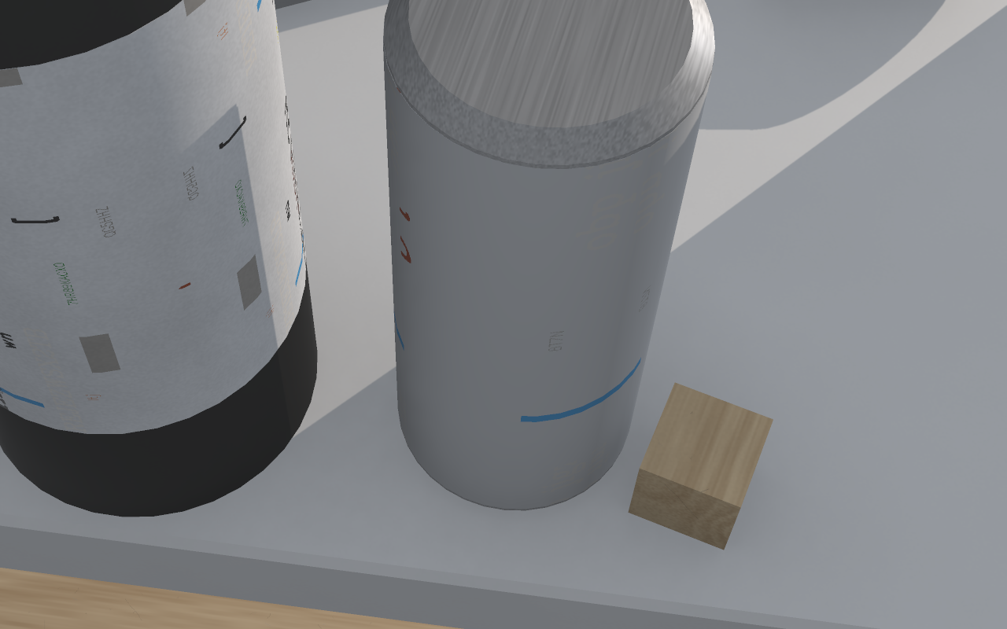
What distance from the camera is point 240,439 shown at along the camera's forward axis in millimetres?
336

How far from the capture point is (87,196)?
248mm

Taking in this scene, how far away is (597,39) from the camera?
0.248m

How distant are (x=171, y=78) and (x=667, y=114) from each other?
0.075m

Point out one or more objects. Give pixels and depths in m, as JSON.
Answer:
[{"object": "can", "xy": [533, 227], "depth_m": 0.254}]

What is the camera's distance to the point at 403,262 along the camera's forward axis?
11.38 inches

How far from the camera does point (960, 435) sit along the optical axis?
14.39 inches

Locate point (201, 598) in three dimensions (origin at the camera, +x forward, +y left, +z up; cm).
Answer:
(122.3, 23.3, -21.9)

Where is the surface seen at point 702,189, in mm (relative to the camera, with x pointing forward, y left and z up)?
(399, -50, 31)

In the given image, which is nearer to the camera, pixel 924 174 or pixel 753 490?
pixel 753 490

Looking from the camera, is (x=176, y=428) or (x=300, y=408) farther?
(x=300, y=408)

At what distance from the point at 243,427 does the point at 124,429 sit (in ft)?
0.094

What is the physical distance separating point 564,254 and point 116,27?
0.081 m

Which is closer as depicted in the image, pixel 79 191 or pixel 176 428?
pixel 79 191

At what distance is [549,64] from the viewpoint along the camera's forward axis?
0.245 metres

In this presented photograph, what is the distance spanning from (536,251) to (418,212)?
22 mm

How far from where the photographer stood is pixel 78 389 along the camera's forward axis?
29.7 cm

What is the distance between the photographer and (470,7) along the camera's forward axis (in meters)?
0.250
